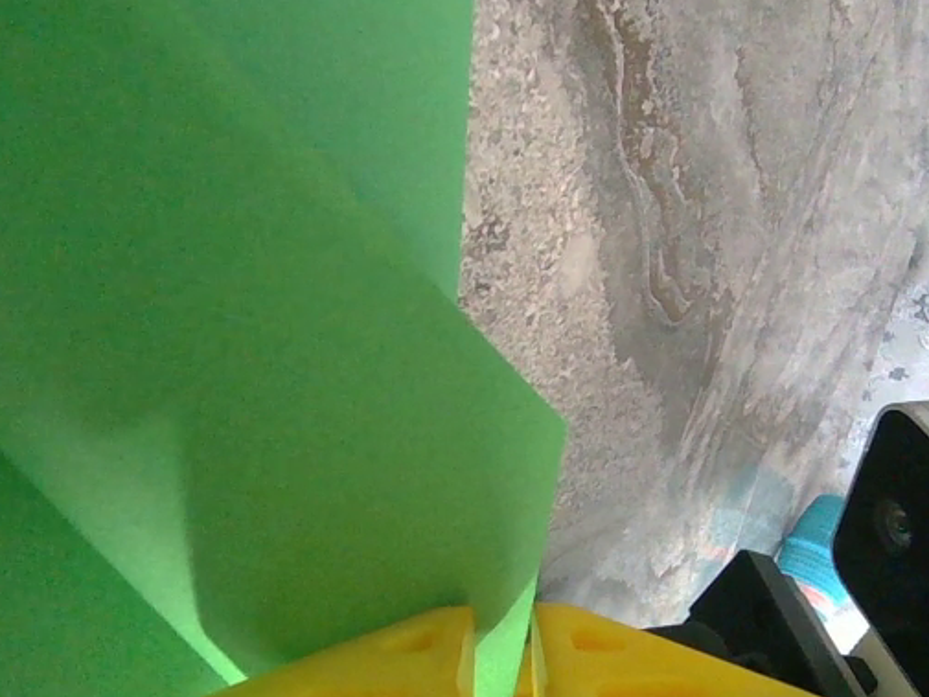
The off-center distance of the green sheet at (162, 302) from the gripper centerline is 29 millimetres left.
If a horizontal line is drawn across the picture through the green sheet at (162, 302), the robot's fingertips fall below it.
